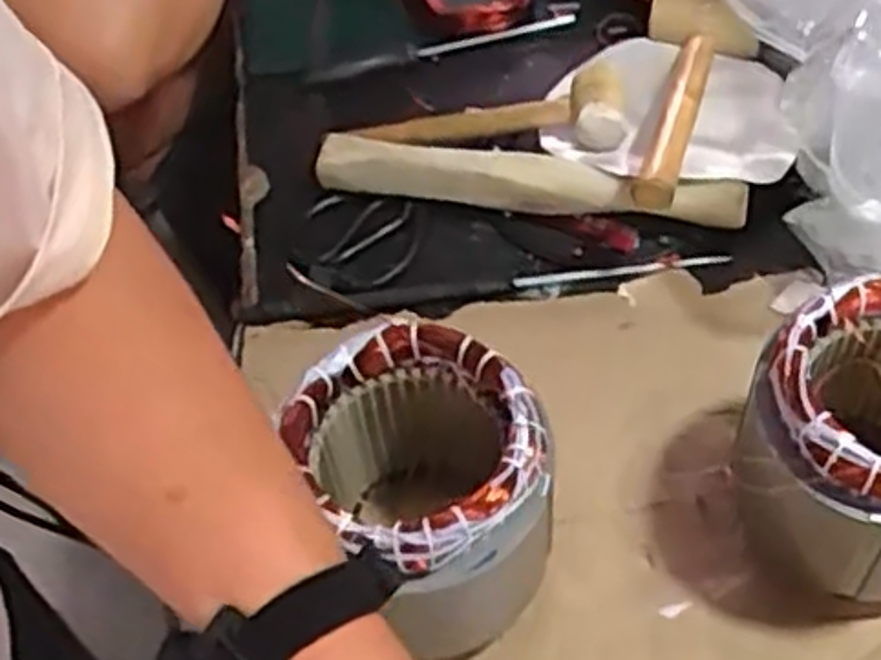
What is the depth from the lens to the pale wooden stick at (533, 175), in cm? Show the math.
Edge pixels: (317, 158), (747, 207)
Real size parallel to the image plane ≈ 34.0 cm
Size in pixels = √((747 - 317)² + (207 - 158)²) = 433 px
Focal length ≈ 1110 px
Distance = focal length · real size / size in pixels = 1110 · 34.0 / 433 = 87.2 cm
